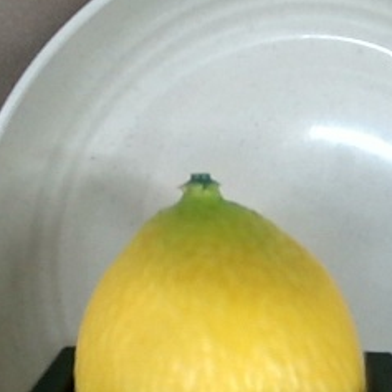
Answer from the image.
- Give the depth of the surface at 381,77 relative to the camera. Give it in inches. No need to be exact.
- That's 7 in.
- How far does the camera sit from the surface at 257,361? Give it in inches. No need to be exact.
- Roughly 4 in from the viewpoint.
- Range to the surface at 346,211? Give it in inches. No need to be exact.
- I'd estimate 8 in.
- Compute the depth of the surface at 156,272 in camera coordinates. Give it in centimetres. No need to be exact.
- It's about 12 cm away.
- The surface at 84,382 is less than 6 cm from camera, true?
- no
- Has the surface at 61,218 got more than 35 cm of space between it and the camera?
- no
